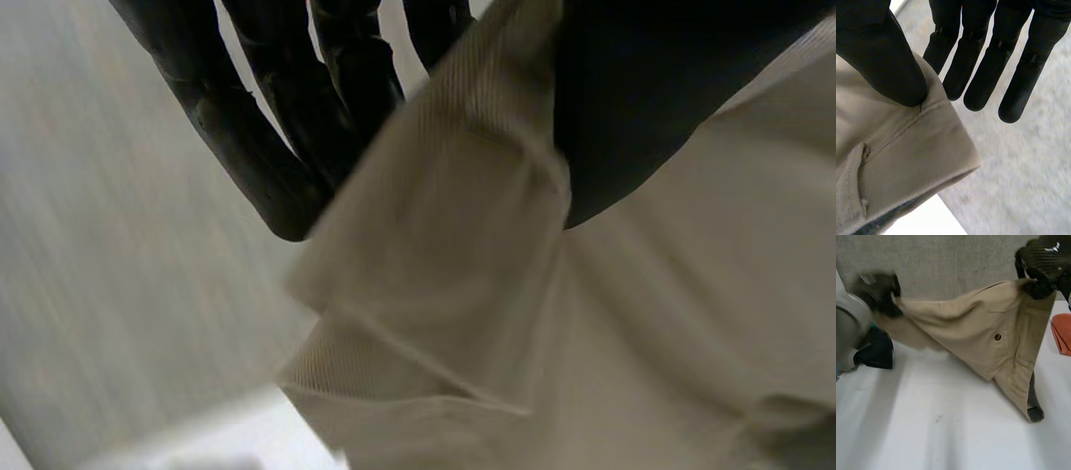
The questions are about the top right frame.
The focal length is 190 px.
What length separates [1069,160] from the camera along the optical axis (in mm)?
552

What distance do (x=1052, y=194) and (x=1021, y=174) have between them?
9.6 centimetres

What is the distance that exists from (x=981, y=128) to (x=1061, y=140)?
0.239 metres

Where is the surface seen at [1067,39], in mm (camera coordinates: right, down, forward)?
(343, -233, 578)

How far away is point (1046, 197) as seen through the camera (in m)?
0.564

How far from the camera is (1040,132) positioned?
58.7 centimetres

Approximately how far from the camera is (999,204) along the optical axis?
0.608 meters

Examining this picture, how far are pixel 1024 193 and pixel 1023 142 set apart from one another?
15.3cm

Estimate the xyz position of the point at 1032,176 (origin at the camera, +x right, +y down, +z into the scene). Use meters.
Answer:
(0.239, 0.177, 0.583)

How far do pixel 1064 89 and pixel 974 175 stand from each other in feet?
1.274

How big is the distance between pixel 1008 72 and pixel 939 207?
0.496m

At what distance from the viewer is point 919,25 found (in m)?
0.796

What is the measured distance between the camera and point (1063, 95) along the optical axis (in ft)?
1.880

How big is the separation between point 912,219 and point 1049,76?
570 mm

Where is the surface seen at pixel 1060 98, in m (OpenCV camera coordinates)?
(0.316, -0.056, 0.575)

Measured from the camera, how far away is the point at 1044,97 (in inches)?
23.24

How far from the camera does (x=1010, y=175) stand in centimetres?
60.6

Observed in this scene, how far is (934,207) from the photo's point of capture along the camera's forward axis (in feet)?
2.001
